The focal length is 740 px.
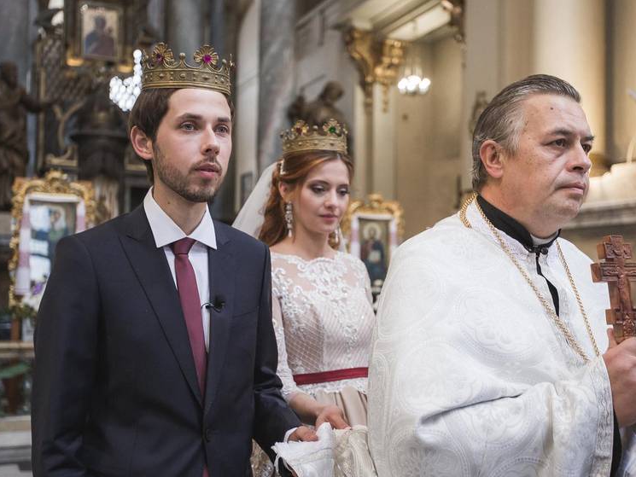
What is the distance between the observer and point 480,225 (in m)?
1.86

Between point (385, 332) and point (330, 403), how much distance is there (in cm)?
100

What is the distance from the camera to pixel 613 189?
678 cm

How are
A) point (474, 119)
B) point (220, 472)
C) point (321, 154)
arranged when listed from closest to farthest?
point (220, 472), point (321, 154), point (474, 119)

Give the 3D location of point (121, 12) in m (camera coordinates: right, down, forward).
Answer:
(-3.29, -3.79, 12.36)

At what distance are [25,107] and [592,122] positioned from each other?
316 inches

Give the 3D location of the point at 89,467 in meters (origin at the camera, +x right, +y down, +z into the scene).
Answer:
(-0.52, 0.52, 1.65)

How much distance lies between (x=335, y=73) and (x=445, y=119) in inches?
95.3

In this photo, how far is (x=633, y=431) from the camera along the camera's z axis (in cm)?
161

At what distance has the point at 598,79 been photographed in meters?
7.53

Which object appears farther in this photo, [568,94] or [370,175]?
[370,175]

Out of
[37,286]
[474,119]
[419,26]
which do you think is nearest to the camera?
[37,286]

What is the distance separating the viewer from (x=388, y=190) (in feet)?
48.2

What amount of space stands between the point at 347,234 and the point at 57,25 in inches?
371

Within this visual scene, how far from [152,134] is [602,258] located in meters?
1.09

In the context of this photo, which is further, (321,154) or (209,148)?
(321,154)

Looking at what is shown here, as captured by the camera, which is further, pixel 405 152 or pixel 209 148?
pixel 405 152

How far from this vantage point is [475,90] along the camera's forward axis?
1003cm

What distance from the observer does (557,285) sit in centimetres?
184

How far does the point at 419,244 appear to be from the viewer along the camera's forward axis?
179 centimetres

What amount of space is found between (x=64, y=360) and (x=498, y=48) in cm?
901

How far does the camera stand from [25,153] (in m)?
11.1

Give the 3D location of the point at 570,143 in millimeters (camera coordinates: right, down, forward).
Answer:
(574, -215, 1705)
